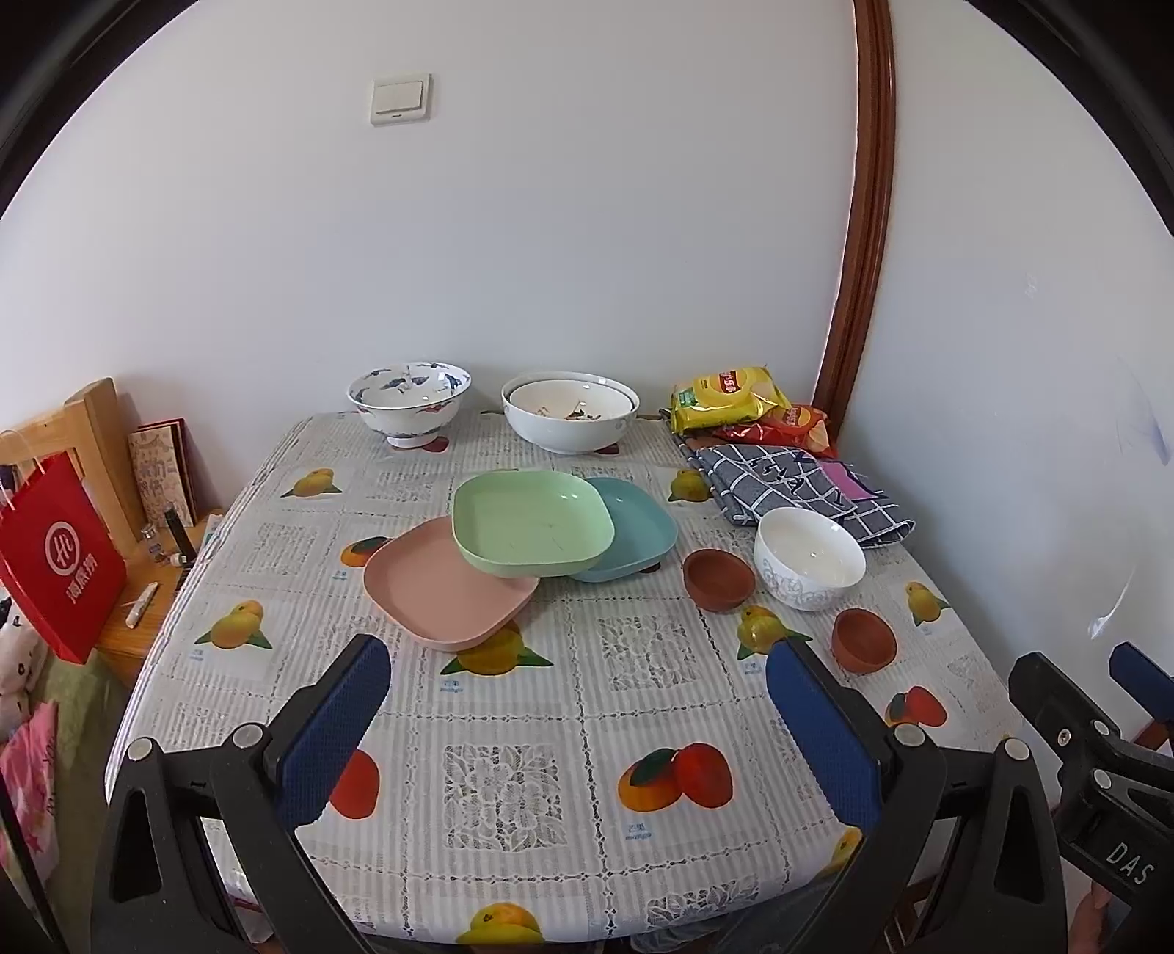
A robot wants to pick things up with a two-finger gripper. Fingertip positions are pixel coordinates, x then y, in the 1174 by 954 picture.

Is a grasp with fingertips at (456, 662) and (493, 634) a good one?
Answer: No

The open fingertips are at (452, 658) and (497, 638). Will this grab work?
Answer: No

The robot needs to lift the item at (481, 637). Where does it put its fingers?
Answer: [[470, 628], [481, 669]]

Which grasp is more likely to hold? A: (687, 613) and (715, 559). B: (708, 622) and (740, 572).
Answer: A

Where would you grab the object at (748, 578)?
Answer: [[673, 575], [746, 617]]

